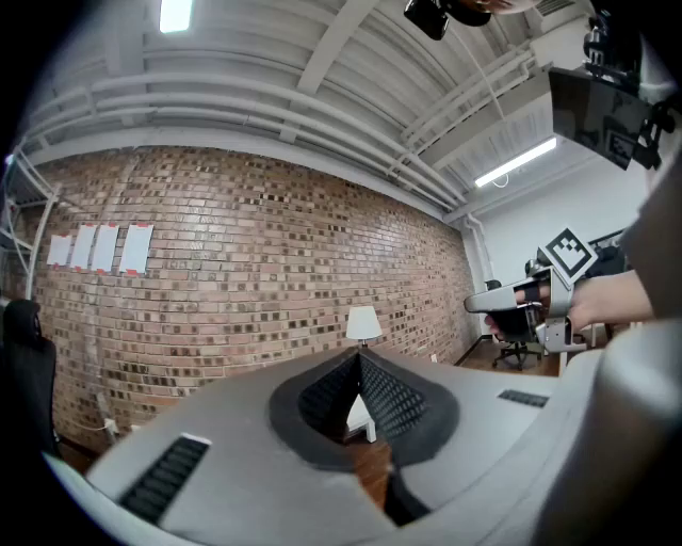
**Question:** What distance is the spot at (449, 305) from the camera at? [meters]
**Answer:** 1.906 meters

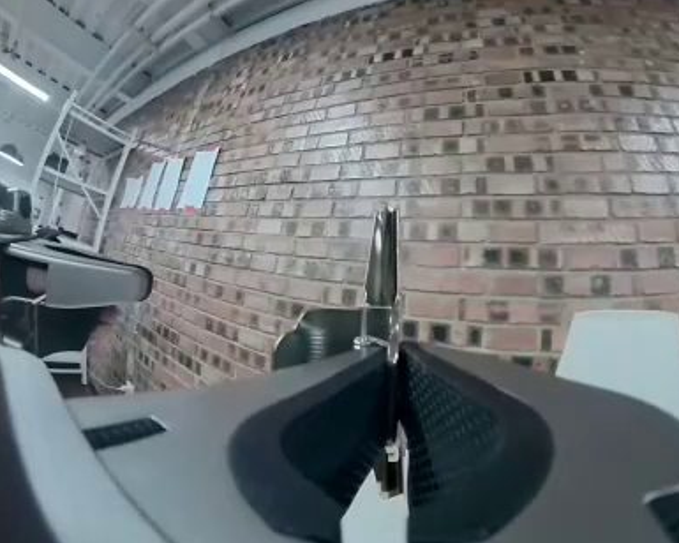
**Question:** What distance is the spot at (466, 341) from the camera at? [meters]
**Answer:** 0.550 meters

